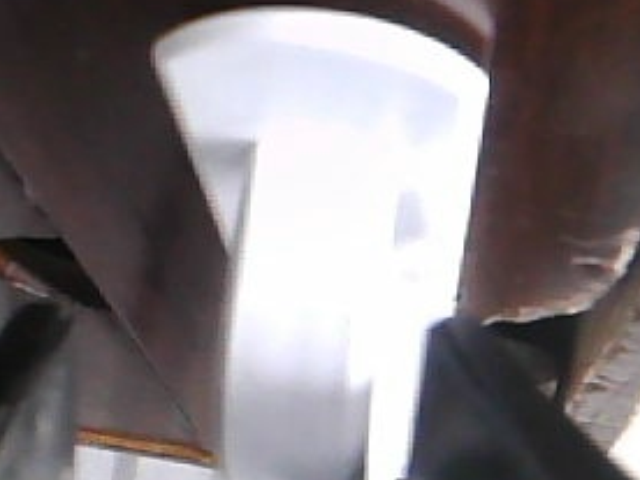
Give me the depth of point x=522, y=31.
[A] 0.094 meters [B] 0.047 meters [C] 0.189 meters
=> [A] 0.094 meters
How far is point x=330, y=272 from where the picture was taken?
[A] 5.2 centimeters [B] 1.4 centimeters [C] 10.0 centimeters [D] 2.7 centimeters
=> [C] 10.0 centimeters
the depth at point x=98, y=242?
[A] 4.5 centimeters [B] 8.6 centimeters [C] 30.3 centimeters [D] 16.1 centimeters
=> [D] 16.1 centimeters
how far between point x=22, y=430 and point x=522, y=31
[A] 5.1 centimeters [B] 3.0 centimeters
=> [A] 5.1 centimeters
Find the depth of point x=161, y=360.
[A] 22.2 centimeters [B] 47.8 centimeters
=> [A] 22.2 centimeters
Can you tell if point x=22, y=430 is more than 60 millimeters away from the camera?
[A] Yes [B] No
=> [A] Yes
